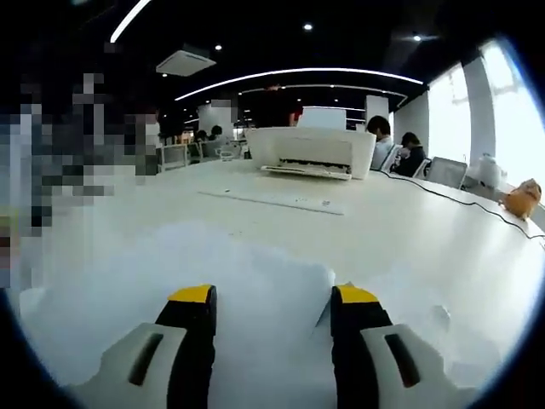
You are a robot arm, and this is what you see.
Checking the point at (356, 131) against the long ruler-like strip at pixel (272, 201), the one with less depth is the long ruler-like strip at pixel (272, 201).
The camera depth at the white printer at pixel (315, 149) is 54.4 cm.
distance from the point at (356, 131) to the long ruler-like strip at pixel (272, 201) is roughly 33.5 cm
The point at (148, 223) sits 22.4 cm from the camera.
The distance from the white printer at pixel (315, 149) to the point at (368, 152) is 17.0 cm.
